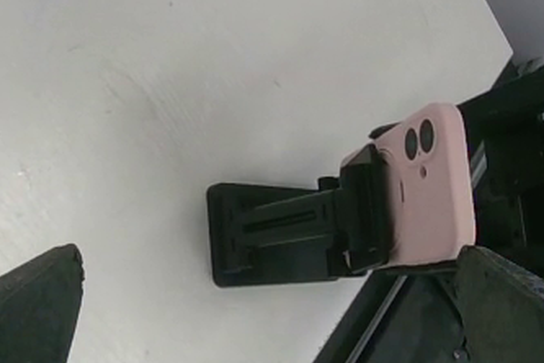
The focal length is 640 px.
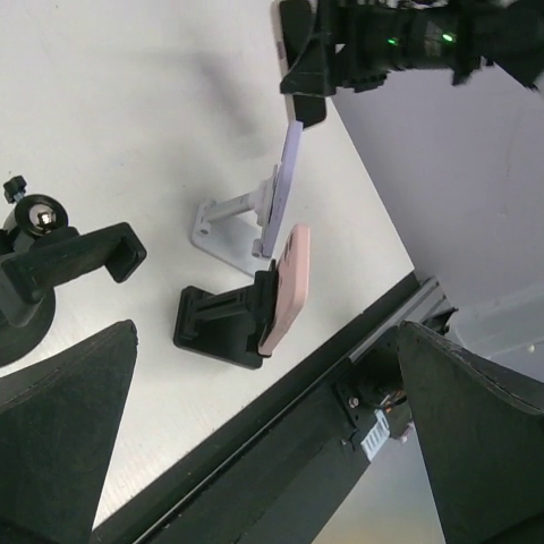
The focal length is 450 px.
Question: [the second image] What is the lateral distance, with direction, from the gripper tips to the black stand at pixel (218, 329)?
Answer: Probably 5.6 cm to the left.

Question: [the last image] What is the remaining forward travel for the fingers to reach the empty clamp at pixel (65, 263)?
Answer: 6.5 cm ahead.

